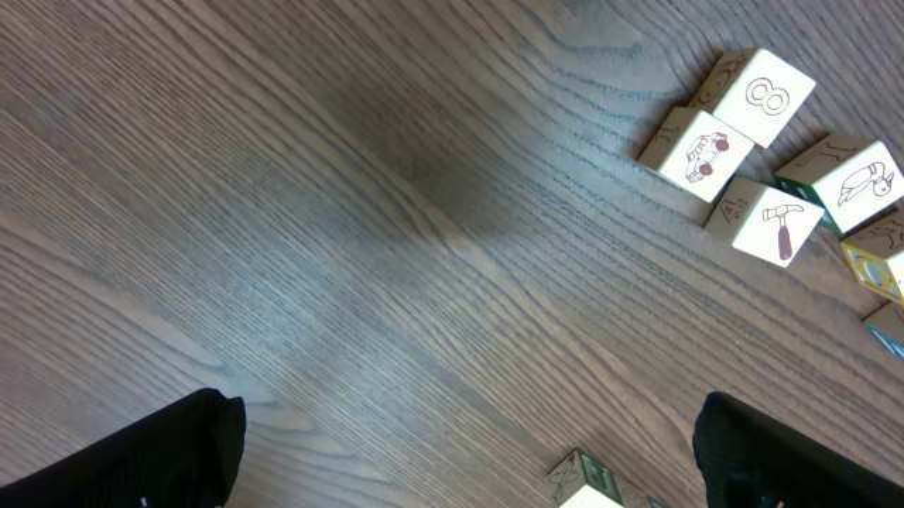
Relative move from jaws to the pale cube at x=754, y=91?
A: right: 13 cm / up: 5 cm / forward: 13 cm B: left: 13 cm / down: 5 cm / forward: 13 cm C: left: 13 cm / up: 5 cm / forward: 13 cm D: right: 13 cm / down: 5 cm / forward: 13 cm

A

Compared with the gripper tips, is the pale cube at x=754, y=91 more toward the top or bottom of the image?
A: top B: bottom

A

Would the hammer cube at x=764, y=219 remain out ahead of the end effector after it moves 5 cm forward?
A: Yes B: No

A

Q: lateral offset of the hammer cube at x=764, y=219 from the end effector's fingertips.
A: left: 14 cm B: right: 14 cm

B

